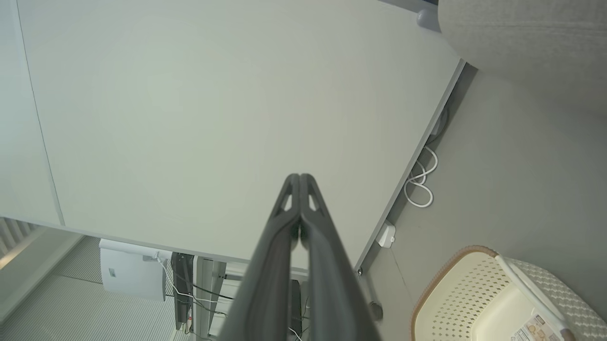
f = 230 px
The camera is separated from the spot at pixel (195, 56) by 0.596 m.
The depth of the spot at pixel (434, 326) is 0.500 m.
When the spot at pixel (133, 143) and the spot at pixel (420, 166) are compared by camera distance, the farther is the spot at pixel (420, 166).
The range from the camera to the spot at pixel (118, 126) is 0.675 m.
